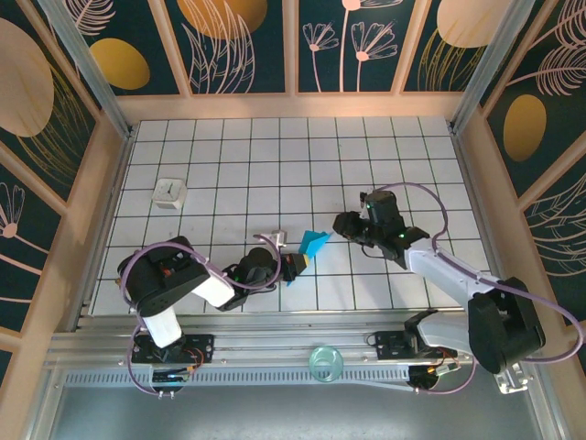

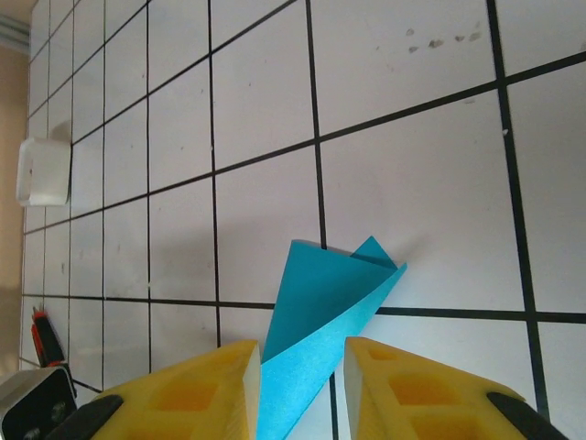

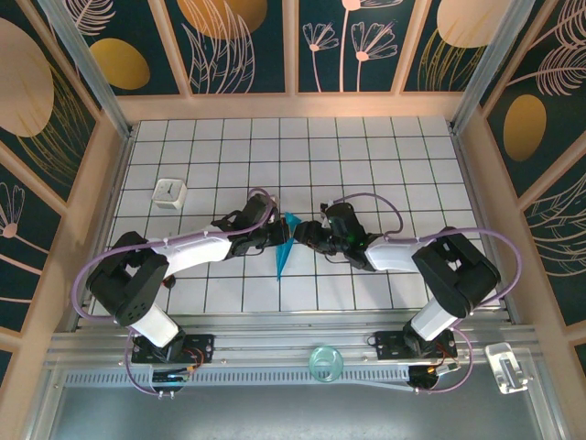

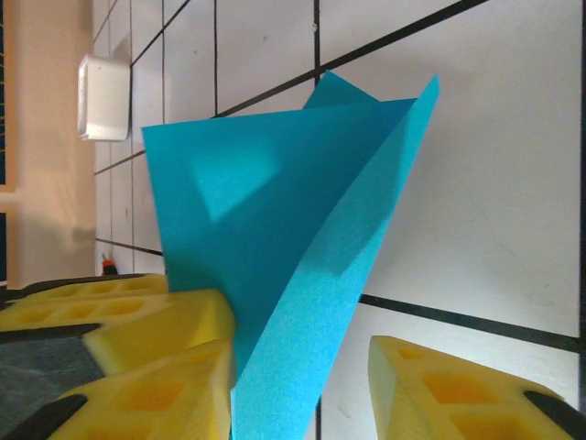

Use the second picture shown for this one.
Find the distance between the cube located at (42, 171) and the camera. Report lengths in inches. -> 17.8 inches.
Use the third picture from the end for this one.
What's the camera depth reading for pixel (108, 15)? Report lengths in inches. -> 16.8 inches.
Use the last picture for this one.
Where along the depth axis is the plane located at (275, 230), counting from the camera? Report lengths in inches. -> 4.3 inches.
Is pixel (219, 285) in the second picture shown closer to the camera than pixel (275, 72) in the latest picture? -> No.
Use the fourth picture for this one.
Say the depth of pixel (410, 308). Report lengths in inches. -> 5.2 inches.
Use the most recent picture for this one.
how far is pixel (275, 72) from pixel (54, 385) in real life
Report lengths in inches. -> 6.5 inches.
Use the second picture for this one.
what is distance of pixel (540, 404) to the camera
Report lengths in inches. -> 5.6 inches.
